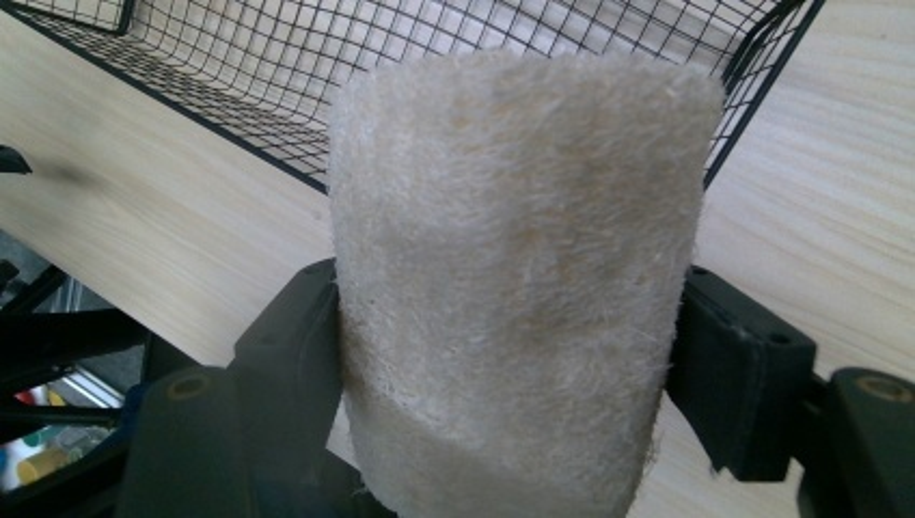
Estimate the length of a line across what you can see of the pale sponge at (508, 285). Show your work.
Actual size ≈ 5.3 cm
Edge pixels: (339, 285), (680, 285)
Size in the image = 680 - 339 = 341 px
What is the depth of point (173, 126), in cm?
32.8
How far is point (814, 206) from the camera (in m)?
0.222
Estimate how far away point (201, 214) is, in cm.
33.3
